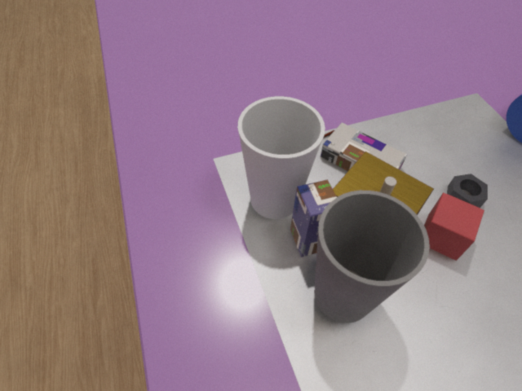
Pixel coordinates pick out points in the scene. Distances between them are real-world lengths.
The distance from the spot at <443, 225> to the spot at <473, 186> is 0.090 m.
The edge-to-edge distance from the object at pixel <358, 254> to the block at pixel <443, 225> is 0.062 m.
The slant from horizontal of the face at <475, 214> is 0°.
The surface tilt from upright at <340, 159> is 0°.
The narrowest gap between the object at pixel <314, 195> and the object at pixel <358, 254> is 0.010 m.
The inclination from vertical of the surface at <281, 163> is 6°.
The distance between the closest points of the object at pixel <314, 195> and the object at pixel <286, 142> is 0.007 m.
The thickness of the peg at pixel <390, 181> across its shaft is 0.009 m.
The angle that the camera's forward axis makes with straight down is 36°.
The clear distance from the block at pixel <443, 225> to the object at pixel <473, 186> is 0.021 m.
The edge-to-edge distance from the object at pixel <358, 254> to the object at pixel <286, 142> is 0.044 m.
